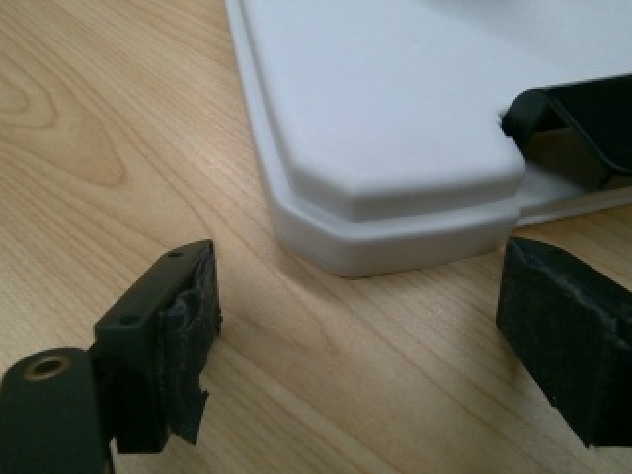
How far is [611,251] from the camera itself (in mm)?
120

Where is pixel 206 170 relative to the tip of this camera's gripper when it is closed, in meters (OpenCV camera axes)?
(-0.044, -0.029, 0.020)

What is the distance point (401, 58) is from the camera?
115mm

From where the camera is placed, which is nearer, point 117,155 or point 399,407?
point 399,407

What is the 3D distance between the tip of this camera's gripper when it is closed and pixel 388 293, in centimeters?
1.1

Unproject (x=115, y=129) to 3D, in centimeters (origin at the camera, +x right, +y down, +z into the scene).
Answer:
(-6.5, -3.5, 14.0)

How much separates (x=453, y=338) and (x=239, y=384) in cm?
5.4

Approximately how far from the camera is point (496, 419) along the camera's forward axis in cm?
9.8

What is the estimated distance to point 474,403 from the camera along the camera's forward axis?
0.100m

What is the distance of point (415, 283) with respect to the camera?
0.377 ft

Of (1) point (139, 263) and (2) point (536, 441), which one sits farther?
(1) point (139, 263)

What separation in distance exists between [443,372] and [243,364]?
48 millimetres

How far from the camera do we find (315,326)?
108 mm

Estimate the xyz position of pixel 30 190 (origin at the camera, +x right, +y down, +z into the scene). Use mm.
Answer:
(-85, -14, 128)

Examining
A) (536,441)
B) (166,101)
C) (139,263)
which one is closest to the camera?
(536,441)

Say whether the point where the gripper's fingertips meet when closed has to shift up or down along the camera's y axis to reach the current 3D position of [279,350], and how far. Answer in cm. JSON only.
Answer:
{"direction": "down", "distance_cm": 1.9}

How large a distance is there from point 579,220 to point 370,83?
0.075 m

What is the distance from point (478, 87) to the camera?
4.33 inches

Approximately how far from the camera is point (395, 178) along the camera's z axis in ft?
0.309

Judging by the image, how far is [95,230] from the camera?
12.1 cm

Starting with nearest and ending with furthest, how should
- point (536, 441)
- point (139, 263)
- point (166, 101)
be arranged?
point (536, 441) < point (139, 263) < point (166, 101)

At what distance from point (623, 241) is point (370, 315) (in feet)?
0.257

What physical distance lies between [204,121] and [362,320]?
84 mm

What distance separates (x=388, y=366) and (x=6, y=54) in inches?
6.85

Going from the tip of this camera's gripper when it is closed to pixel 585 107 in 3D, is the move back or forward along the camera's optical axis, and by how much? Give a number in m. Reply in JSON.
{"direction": "back", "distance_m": 0.025}

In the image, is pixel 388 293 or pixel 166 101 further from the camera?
pixel 166 101

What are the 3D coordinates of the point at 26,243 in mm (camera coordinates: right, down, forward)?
(-80, 2, 119)
